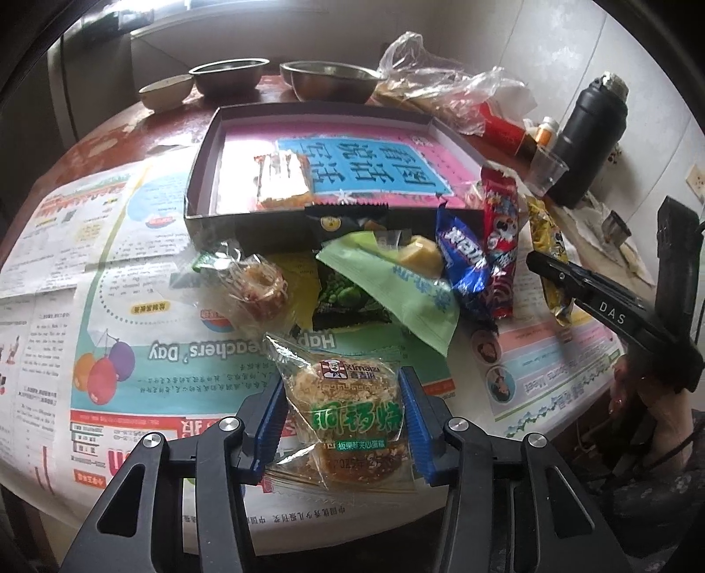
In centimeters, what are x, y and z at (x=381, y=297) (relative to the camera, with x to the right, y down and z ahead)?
(1.6, -0.2, 12.6)

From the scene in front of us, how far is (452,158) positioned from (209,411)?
376 mm

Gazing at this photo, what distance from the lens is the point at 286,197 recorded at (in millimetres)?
159

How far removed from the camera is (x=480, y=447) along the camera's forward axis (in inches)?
2.50

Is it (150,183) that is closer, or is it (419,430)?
(419,430)

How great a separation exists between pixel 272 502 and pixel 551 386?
207mm

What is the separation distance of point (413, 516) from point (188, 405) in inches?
5.27

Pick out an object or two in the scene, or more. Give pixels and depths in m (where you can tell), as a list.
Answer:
- green packet (396, 286): 0.133 m
- box stand metal bowls (326, 83): 0.303 m
- clear-wrapped pastry (259, 286)
- orange wafer packet (281, 176): 0.173 m

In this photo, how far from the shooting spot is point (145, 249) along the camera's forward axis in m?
0.162

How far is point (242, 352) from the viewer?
141 millimetres

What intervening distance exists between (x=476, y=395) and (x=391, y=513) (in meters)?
0.088

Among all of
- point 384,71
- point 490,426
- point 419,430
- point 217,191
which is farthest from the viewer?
point 384,71

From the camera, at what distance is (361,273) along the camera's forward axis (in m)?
0.130

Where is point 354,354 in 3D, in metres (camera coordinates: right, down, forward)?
(0.005, 0.030, 0.153)

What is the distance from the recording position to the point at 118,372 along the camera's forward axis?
0.378ft

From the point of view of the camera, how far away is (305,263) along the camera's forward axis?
0.179 metres

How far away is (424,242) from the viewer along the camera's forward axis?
0.156 meters

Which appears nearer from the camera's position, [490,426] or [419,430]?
[419,430]
